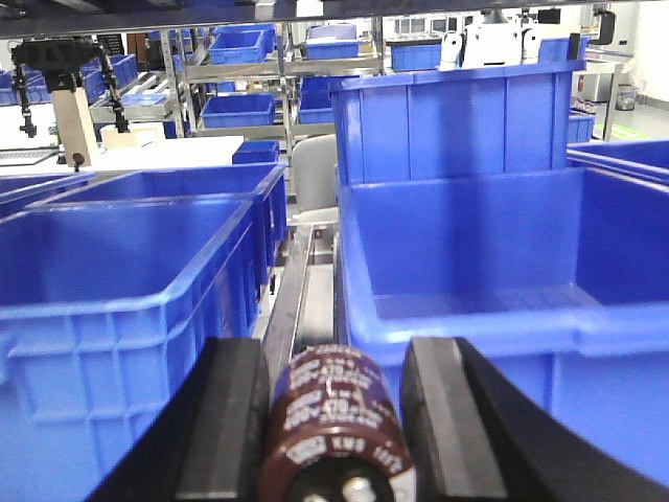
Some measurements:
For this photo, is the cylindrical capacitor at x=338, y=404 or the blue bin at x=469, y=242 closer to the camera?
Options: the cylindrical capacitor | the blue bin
the cylindrical capacitor
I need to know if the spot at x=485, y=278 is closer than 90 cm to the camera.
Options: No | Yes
Yes
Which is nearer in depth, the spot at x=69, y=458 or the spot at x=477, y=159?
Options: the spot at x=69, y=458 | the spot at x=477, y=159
the spot at x=69, y=458
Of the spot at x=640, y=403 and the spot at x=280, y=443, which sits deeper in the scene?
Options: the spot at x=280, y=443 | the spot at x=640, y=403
the spot at x=640, y=403
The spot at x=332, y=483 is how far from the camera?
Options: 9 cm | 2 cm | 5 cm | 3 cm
9 cm
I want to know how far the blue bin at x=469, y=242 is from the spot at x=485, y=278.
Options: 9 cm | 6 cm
6 cm
